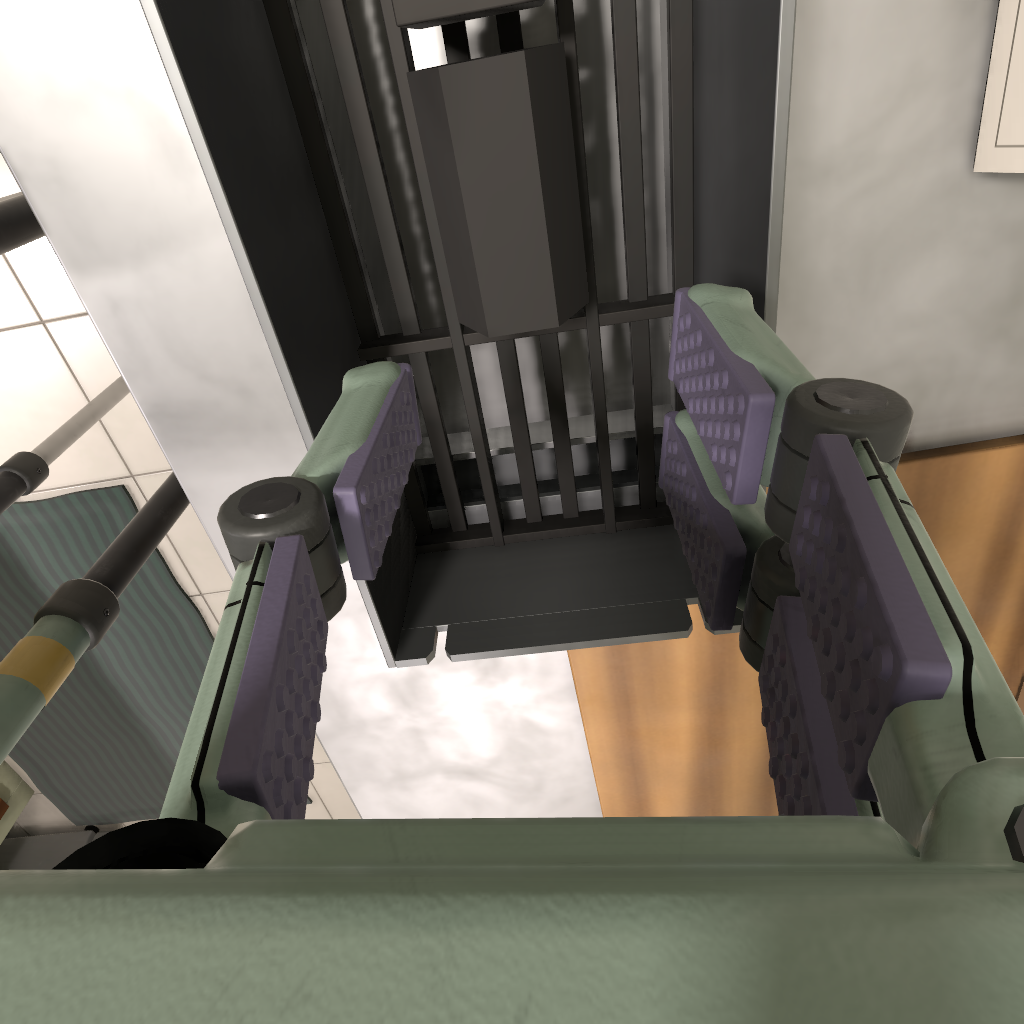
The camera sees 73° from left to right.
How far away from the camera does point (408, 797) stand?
1.691ft

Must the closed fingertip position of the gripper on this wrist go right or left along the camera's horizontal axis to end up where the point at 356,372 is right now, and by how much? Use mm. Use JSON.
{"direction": "left", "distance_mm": 36}

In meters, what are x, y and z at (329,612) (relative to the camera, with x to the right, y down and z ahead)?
(-0.028, 0.015, 0.104)

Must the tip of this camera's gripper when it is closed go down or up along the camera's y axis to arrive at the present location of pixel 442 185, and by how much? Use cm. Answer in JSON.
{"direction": "up", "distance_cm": 6.8}

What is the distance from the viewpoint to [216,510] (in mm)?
368

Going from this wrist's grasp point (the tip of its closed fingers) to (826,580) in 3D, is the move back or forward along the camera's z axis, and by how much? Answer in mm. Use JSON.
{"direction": "back", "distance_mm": 58}

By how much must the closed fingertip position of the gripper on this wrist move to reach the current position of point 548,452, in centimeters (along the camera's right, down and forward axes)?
(1.0, -1.1, 15.5)

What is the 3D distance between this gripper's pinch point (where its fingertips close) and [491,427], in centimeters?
14.8

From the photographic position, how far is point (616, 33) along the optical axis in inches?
6.82

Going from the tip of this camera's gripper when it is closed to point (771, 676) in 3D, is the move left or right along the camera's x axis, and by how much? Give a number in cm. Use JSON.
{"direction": "right", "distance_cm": 3.0}

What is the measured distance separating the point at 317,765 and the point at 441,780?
1.459 meters

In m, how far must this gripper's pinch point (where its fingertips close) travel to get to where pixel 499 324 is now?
0.065

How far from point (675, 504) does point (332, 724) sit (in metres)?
0.393

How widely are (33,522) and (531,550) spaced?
1.457 meters

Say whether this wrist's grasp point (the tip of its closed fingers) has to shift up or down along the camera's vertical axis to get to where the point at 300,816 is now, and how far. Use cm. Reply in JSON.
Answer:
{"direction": "down", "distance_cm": 4.8}

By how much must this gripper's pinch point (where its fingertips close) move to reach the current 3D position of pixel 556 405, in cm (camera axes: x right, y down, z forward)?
(0.9, -2.2, 10.3)

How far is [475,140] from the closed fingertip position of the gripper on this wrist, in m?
0.079

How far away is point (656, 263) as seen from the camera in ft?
0.782

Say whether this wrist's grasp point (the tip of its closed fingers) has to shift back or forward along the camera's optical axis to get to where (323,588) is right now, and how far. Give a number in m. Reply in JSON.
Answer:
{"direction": "back", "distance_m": 0.028}

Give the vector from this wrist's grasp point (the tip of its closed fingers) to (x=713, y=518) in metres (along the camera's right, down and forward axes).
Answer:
(0.028, 0.015, -0.017)
